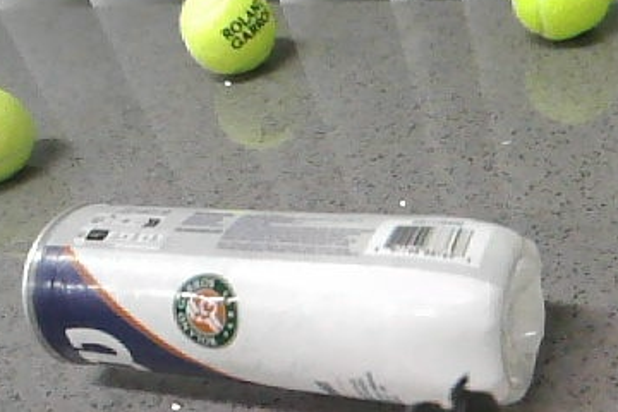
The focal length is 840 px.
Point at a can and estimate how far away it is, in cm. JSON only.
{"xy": [376, 308], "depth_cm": 29.7}
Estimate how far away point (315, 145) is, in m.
0.530
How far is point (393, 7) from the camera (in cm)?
68.0
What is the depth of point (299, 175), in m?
0.506
